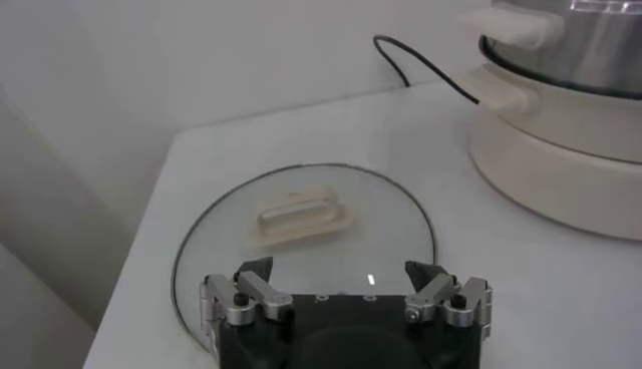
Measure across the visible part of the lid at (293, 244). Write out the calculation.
Real size ≈ 28.2 cm
Opposite edges: (172, 276), (424, 210)
Apparent size = sqrt((424 - 172)^2 + (276 - 210)^2) = 260 px
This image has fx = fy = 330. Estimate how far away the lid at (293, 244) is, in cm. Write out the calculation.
Depth = focal length * real size / apparent size = 330 * 28.2 / 260 = 35.8 cm
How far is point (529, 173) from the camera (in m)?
0.33
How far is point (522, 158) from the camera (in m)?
0.34
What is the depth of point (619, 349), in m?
0.24
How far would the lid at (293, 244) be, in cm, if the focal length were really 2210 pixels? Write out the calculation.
Depth = focal length * real size / apparent size = 2210 * 28.2 / 260 = 239.7 cm
